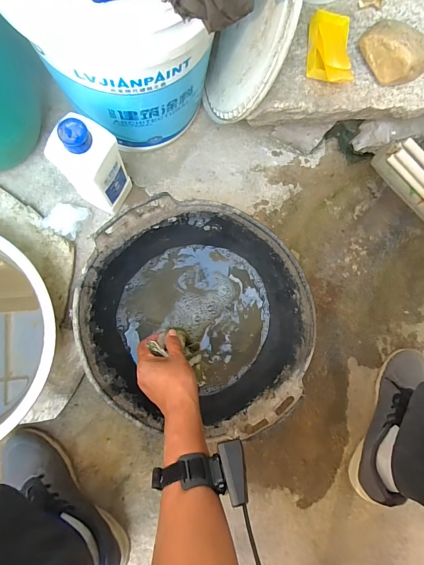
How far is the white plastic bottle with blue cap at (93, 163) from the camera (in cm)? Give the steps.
Opposite edges: (55, 125), (127, 196)
Real size ~ 16.8 cm
Apparent size = sqrt((127 - 55)**2 + (196 - 125)**2) = 101 px
Focal length ~ 310 px
Distance from the camera = focal length * real size / apparent size = 310 * 16.8 / 101 = 51.6 cm
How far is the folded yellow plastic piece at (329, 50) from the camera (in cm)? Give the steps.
Opposite edges: (333, 12), (328, 82)
Real size ~ 11.8 cm
Apparent size = sqrt((333 - 328)**2 + (82 - 12)**2) = 70 px
Distance from the camera = focal length * real size / apparent size = 310 * 11.8 / 70 = 52.3 cm
